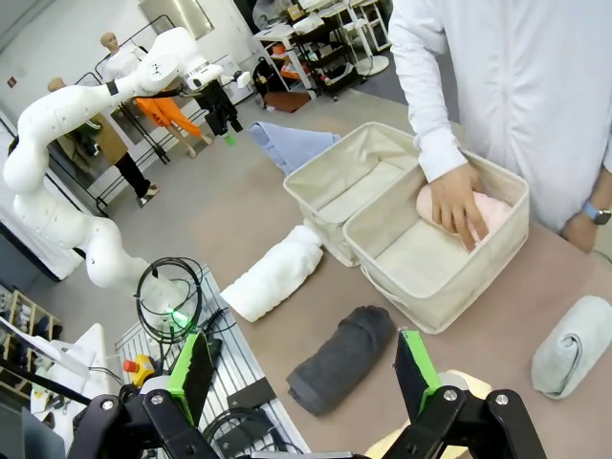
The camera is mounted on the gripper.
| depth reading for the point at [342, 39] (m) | 2.99 |
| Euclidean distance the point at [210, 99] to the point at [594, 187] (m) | 0.85 |
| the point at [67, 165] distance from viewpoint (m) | 3.49 |
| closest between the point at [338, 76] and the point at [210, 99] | point at [210, 99] |
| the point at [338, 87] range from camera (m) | 3.07 |
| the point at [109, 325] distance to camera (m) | 2.51 |
